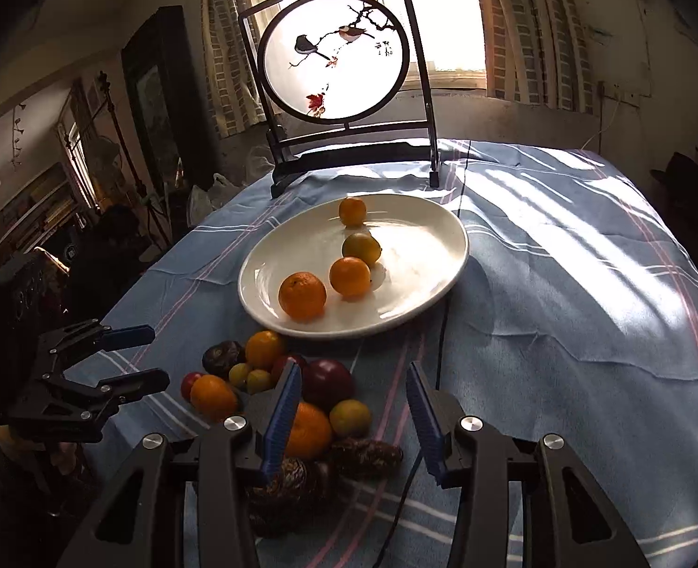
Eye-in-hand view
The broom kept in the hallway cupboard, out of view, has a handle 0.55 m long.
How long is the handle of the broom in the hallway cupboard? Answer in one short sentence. The broom's handle is 0.55 m long.
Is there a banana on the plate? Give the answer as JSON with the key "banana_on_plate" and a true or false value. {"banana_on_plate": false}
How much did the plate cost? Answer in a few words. Can't tell from the photo.
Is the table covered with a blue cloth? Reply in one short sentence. Yes, a blue cloth covers the table.
How far away does the greenish fruit at [362, 248] sit from the point where this was shot? 30.1 centimetres
How far away does the round bird painting at [336, 53] sit from the point where this was shot? 42.6 centimetres
